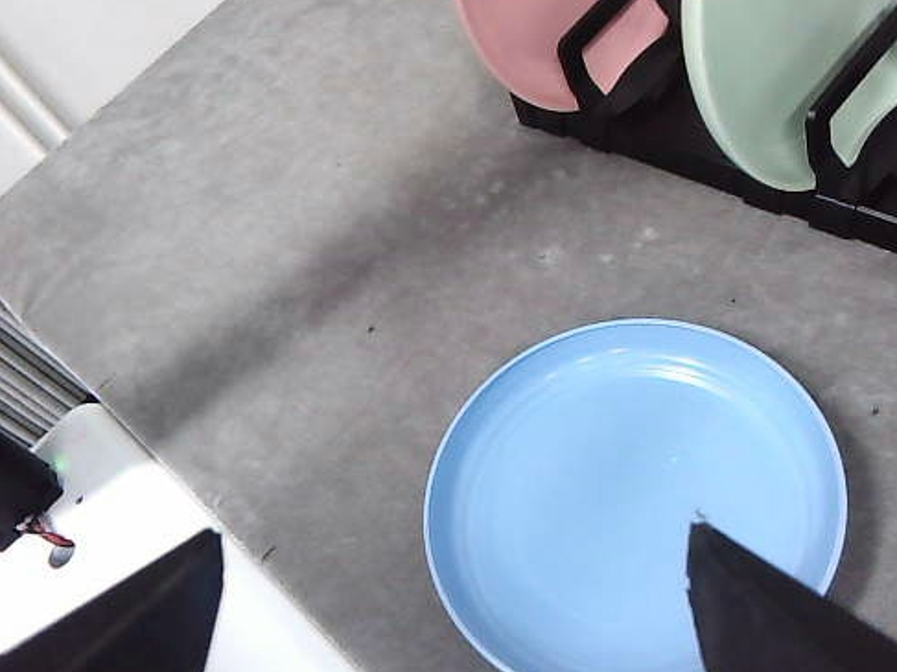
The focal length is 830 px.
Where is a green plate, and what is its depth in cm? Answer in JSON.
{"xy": [800, 19], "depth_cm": 44.1}
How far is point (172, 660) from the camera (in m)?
0.104
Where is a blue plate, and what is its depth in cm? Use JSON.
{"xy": [634, 510], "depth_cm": 41.1}
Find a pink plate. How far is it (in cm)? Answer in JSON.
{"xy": [544, 0], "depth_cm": 54.6}
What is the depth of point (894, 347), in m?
0.418
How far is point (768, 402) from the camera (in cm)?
40.9
